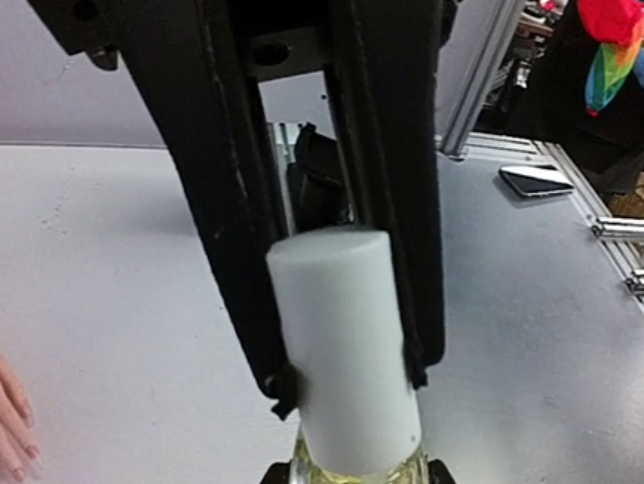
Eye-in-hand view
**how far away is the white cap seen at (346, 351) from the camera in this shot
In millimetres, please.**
The white cap seen at (346, 351) sits 61 mm from the camera.

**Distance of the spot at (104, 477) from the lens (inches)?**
In camera coordinates, the spot at (104, 477) has a depth of 15.0 in.

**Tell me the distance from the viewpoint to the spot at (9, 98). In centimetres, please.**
The camera is separated from the spot at (9, 98) by 62.1 cm.

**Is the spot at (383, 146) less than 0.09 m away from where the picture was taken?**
Yep

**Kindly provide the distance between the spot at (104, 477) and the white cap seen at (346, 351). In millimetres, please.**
Measured point to point, the spot at (104, 477) and the white cap seen at (346, 351) are 419 mm apart.

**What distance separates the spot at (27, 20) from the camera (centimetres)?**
Seen from the camera, the spot at (27, 20) lies at a depth of 55.3 cm.

